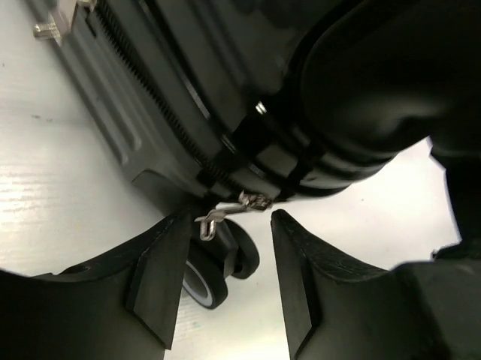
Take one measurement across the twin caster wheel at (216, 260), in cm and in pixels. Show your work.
Physical span ~ 6.5 cm
Endpoints: (186, 290), (246, 233)
Span in the image = sqrt((246 - 186)**2 + (290 - 233)**2) = 83 px
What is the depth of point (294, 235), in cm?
10.8
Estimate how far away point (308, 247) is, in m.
0.096
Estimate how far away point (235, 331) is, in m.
0.261
